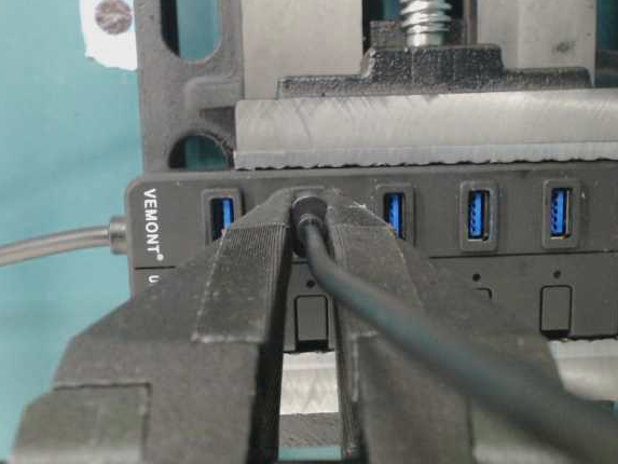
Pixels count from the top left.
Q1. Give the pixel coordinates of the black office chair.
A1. I don't see the black office chair anywhere in the frame.

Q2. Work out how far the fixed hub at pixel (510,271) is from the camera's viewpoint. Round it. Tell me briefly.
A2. The z-distance from the camera to the fixed hub at pixel (510,271) is 0.17m.

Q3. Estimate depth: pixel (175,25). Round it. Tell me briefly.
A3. Pixel (175,25) appears at a camera distance of 0.21m.

